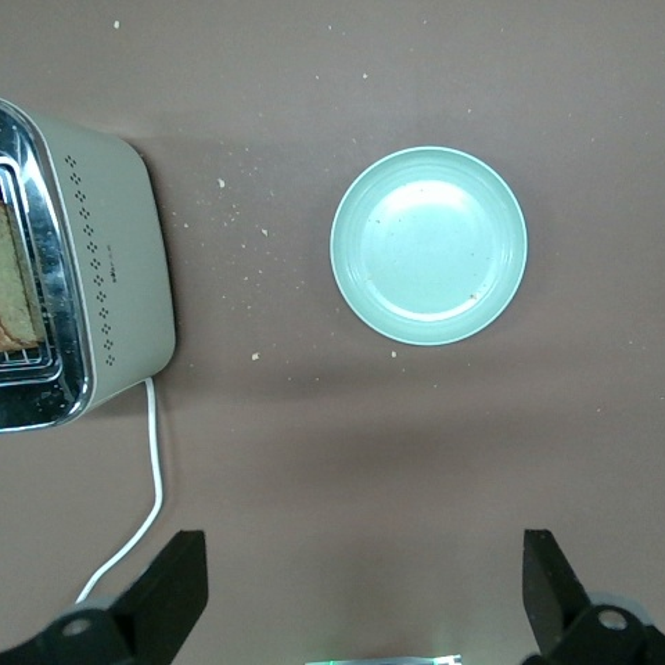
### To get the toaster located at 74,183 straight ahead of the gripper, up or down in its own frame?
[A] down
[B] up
[B] up

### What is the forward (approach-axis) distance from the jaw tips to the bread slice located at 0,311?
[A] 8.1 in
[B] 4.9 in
[A] 8.1 in

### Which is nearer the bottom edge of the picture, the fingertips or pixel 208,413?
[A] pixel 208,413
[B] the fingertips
[B] the fingertips

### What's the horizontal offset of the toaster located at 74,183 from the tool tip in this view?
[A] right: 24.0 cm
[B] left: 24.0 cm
[B] left: 24.0 cm

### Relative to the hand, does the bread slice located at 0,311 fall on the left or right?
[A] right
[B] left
[B] left

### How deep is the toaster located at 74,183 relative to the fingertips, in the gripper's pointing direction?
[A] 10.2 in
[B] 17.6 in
[A] 10.2 in

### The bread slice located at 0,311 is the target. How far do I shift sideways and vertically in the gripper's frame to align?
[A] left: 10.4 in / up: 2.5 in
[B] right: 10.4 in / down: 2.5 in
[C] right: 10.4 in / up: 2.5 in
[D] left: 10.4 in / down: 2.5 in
[A] left: 10.4 in / up: 2.5 in

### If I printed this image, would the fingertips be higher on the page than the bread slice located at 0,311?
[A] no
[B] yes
[A] no

